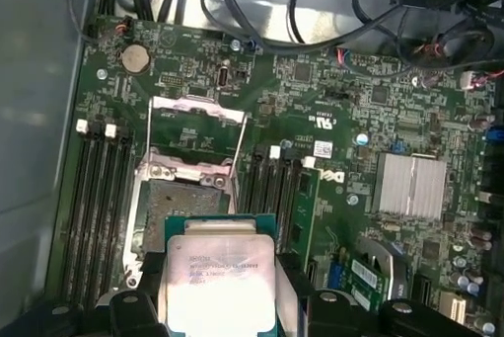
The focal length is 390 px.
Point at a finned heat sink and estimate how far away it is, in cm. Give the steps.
Location: (414, 186)
Endpoints: (376, 181), (443, 190)
Size in pixels = sqrt((443 - 376)**2 + (190 - 181)**2) = 68 px
True size ~ 4.7 cm
Distance from the camera = focal length * true size / size in pixels = 390 * 4.7 / 68 = 27.0 cm
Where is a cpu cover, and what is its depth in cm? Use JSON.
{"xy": [193, 107], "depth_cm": 28.5}
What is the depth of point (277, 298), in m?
0.147
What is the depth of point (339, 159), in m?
0.284
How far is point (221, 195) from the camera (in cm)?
28.1
